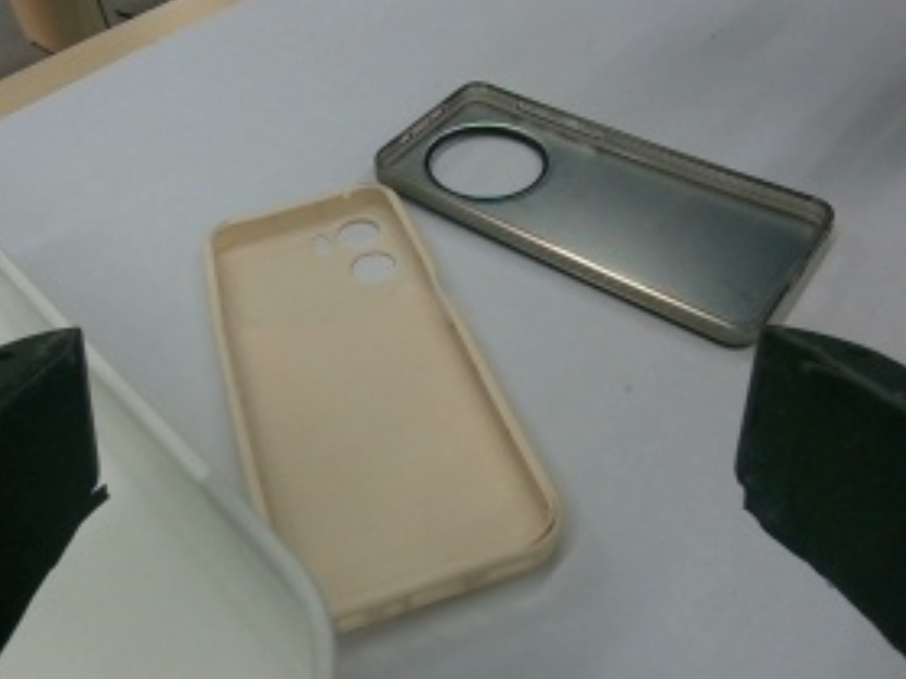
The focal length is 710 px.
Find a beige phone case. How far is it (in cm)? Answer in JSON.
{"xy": [401, 488], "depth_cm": 20.9}
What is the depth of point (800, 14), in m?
0.373
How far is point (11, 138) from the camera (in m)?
0.380
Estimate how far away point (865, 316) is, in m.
0.235
